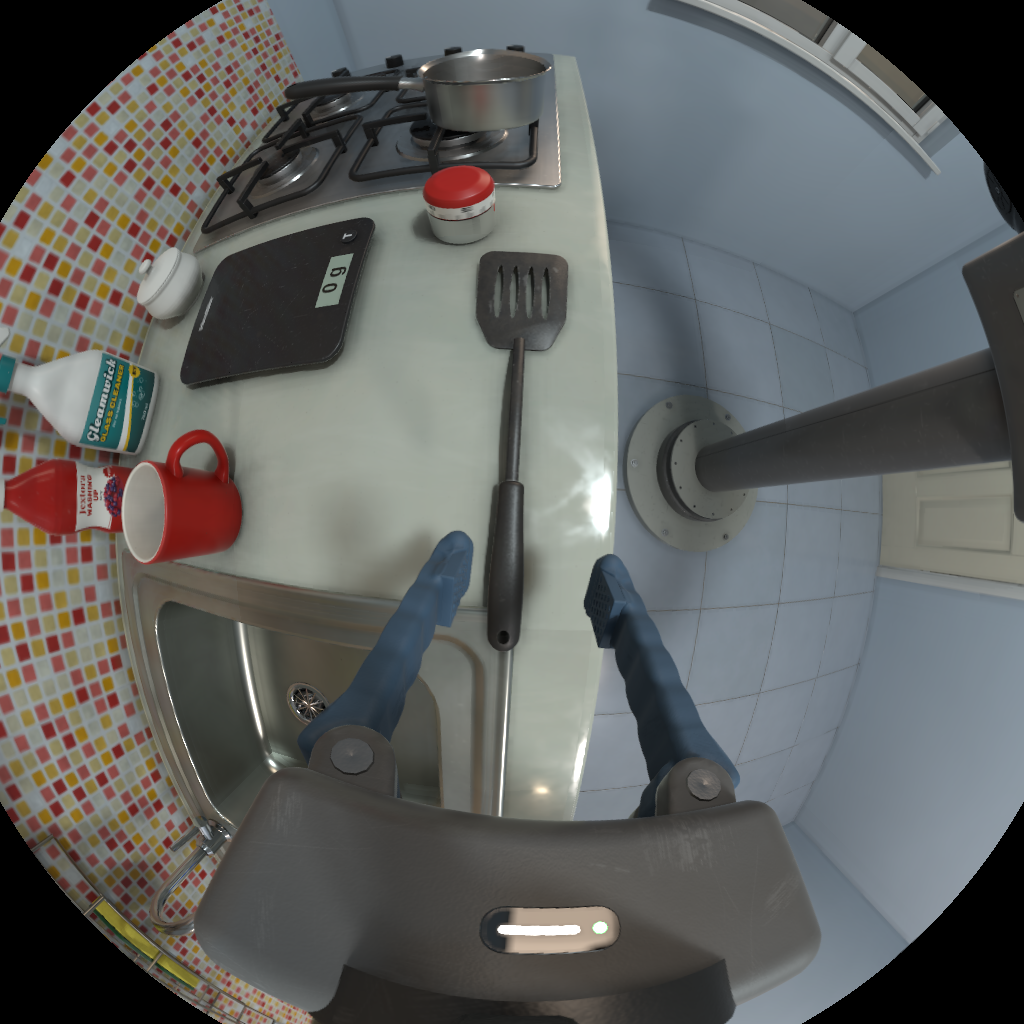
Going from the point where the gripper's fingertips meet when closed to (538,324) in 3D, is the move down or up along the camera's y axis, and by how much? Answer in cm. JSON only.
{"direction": "up", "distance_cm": 18.2}

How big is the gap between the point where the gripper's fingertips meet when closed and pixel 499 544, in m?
0.071

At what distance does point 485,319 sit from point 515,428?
101 mm

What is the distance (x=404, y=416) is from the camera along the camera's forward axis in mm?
260

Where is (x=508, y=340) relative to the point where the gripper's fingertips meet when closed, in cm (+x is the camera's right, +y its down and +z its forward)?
(-1.2, -16.7, 8.4)

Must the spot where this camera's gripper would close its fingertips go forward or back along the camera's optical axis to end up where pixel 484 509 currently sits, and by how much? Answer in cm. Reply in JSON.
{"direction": "forward", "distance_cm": 8.7}

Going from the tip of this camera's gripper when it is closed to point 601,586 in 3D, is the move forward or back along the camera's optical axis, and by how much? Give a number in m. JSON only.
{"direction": "back", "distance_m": 0.020}

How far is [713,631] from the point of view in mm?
1115

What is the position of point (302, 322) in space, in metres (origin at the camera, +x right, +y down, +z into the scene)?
(-0.184, -0.166, 0.242)

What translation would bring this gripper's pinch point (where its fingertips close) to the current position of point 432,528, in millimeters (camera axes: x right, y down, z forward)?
(-69, -19, 86)

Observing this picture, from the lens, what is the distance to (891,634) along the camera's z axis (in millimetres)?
952

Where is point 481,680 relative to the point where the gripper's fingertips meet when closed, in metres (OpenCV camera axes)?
(-0.034, 0.103, 0.086)

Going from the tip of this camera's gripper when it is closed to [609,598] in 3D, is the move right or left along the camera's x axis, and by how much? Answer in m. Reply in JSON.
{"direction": "right", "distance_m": 0.031}

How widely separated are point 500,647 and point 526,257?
31.9 centimetres

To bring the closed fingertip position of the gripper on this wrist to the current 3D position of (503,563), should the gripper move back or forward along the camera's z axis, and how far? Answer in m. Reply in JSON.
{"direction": "forward", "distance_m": 0.067}

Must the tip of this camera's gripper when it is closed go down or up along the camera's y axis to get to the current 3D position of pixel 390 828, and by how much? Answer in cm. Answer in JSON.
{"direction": "down", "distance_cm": 1.6}

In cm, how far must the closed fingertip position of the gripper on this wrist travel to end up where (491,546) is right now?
9.0

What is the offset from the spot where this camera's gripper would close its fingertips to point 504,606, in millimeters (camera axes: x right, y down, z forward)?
(-14, 35, 67)

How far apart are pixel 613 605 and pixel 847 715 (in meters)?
2.330

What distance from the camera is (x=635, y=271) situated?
3.675 feet
